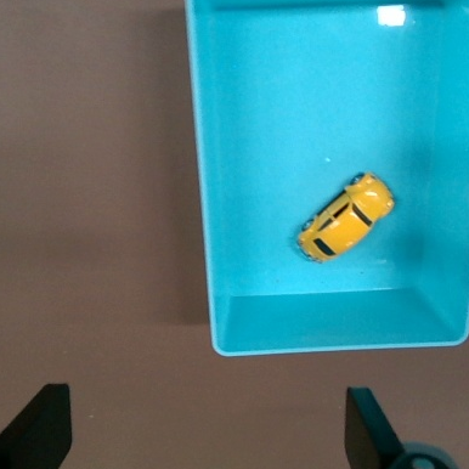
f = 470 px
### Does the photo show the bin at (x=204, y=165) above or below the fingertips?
In the photo, the bin at (x=204, y=165) is above the fingertips.

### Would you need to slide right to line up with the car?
yes

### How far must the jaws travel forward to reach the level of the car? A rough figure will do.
Around 12 inches forward.

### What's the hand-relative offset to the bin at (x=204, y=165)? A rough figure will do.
I'd say 1 inch to the left, 3 inches up and 9 inches forward.

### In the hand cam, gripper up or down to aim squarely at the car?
Up.

